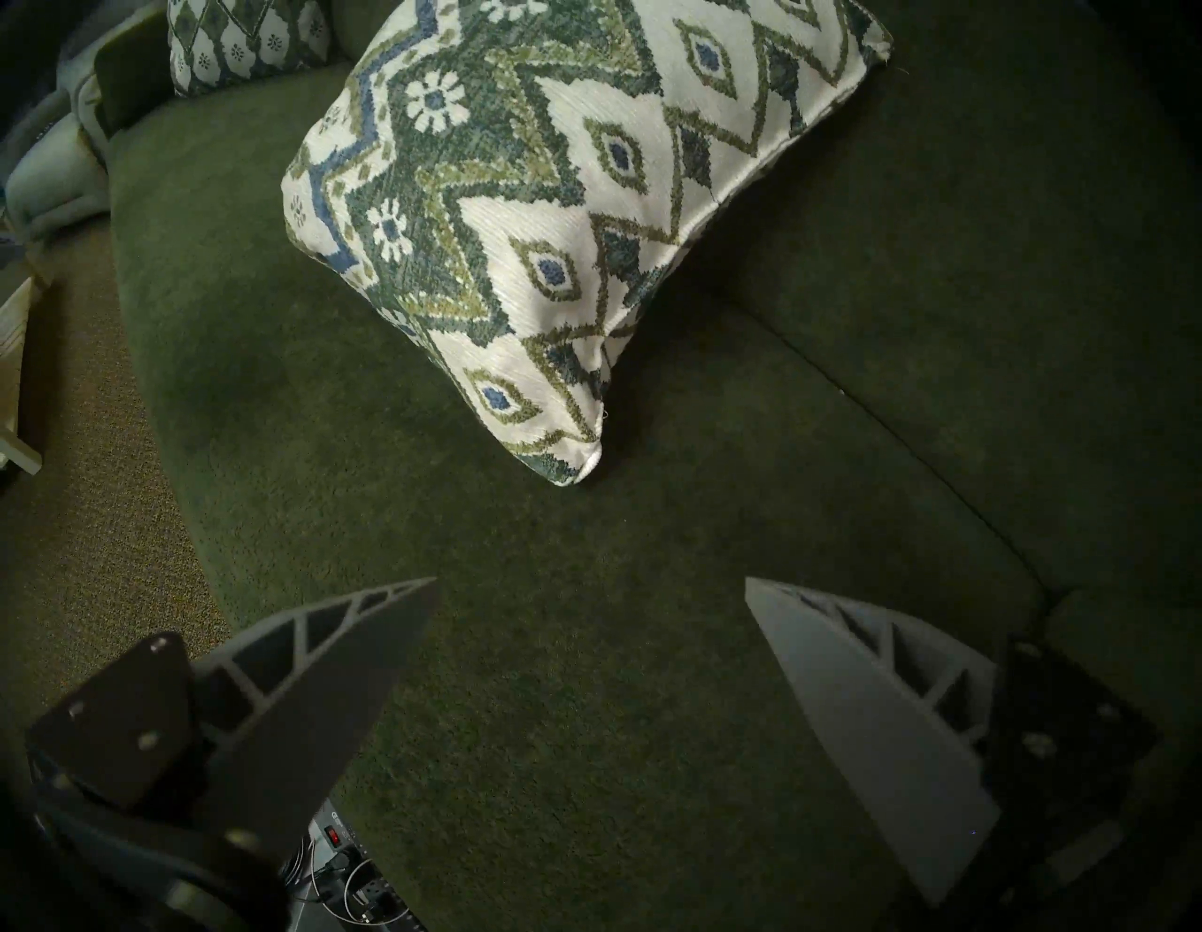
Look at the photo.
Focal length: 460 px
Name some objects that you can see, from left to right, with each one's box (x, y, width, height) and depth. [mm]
green sofa: [109, 0, 1093, 932], 346 mm
patterned throw pillow: [282, 0, 609, 485], 238 mm

